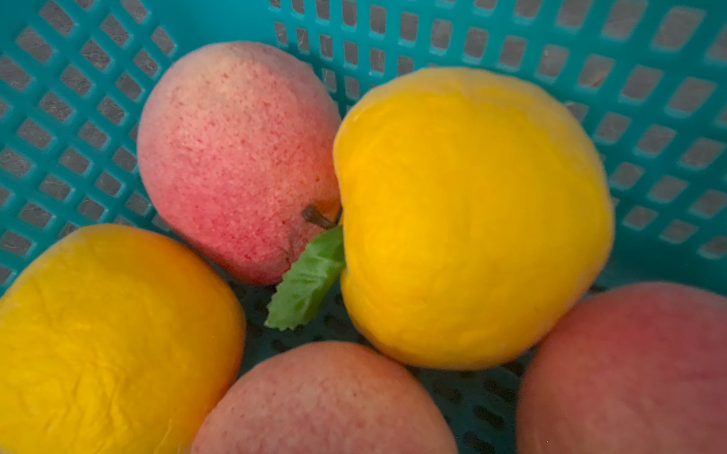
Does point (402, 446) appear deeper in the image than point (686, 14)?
No.
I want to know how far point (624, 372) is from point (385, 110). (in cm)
The distance is about 6.6 cm.
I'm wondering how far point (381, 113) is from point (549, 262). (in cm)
They're about 4.5 cm apart.
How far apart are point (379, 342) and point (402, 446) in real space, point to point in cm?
About 2.5 cm apart.
